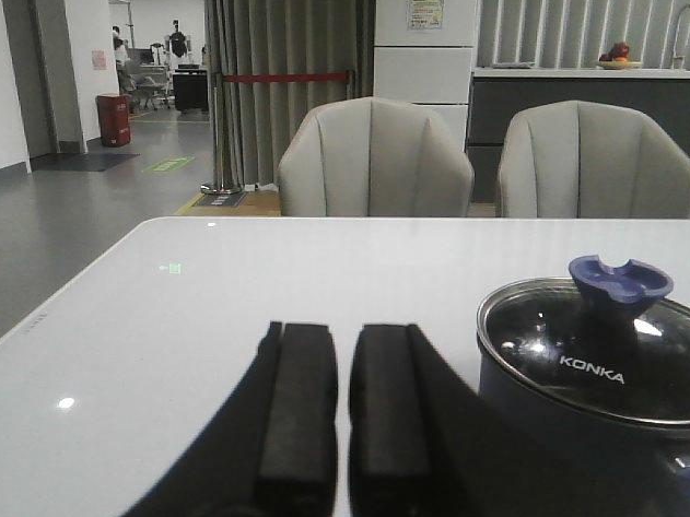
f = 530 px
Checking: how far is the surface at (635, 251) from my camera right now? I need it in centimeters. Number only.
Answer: 77.9
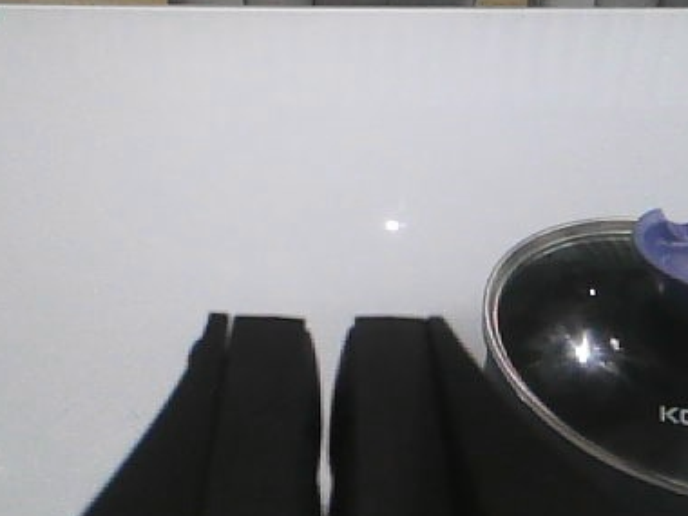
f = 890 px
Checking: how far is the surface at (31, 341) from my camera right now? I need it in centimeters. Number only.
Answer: 49.9
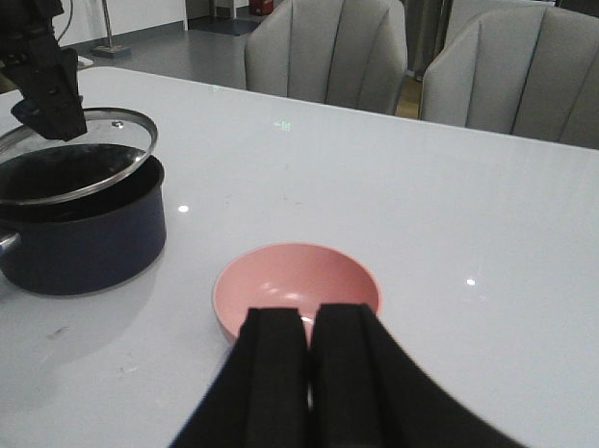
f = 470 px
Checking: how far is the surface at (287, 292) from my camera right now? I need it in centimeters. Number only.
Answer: 43.7
